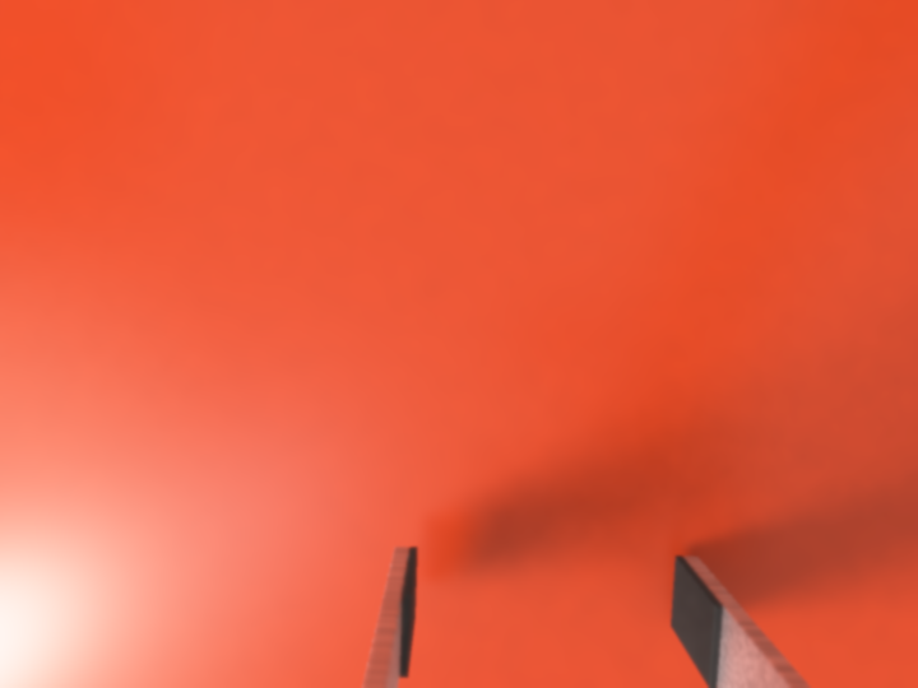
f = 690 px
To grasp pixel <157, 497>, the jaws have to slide left.
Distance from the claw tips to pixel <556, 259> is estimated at seven centimetres.
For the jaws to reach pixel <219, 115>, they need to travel seven centimetres left, ten centimetres up and three centimetres forward.
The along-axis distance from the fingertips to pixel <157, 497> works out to two centimetres.
